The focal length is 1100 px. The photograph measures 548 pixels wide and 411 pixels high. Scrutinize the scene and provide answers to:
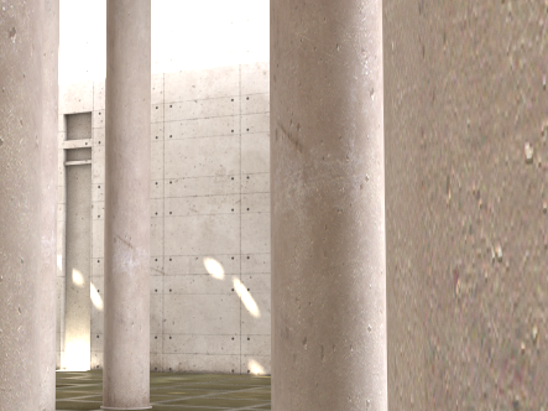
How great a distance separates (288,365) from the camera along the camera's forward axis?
737cm

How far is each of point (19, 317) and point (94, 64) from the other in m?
26.2

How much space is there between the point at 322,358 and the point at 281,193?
3.77 feet

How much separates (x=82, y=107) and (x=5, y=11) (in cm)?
2592

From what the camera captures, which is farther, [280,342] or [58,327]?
[58,327]

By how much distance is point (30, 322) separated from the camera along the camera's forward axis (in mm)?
5817

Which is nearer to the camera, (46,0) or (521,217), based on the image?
(521,217)

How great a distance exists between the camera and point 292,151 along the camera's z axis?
7.48m

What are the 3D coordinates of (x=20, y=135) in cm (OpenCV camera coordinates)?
(-136, -38, 582)

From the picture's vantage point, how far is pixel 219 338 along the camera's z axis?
28908 mm

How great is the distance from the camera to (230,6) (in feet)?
97.2

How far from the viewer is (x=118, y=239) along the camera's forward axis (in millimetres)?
18505

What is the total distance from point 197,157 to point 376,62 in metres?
22.2

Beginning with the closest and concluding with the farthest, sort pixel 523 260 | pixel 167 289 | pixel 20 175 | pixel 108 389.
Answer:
pixel 523 260
pixel 20 175
pixel 108 389
pixel 167 289

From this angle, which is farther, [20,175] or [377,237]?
[377,237]

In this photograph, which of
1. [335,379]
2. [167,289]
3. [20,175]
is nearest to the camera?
[20,175]

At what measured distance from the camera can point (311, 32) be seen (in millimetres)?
7492

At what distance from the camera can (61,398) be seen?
67.2ft

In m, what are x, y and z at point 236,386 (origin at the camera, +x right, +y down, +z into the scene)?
(-0.82, 3.97, 24.02)

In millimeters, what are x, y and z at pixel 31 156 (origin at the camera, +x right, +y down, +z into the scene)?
(-1320, -267, 5891)

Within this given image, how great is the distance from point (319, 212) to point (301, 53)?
1.09 metres

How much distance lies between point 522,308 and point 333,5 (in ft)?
21.3

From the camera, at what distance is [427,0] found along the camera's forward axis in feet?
4.33
